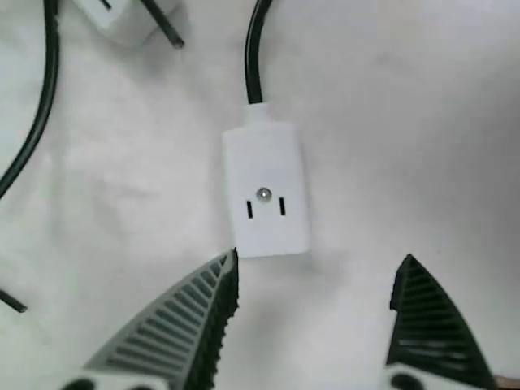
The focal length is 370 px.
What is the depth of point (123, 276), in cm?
17.0
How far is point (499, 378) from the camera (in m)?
0.15
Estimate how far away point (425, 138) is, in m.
0.14
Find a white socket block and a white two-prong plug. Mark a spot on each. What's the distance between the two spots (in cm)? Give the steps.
White socket block: at (123, 20), depth ≈ 12.7 cm
White two-prong plug: at (262, 156), depth ≈ 14.5 cm
Difference across the image ≈ 6.6 cm
Depth difference = 14.5 - 12.7 = 1.8 cm
Distance = √(difference across the image² + depth difference²) = √(6.6² + 1.8²) = 6.8 cm
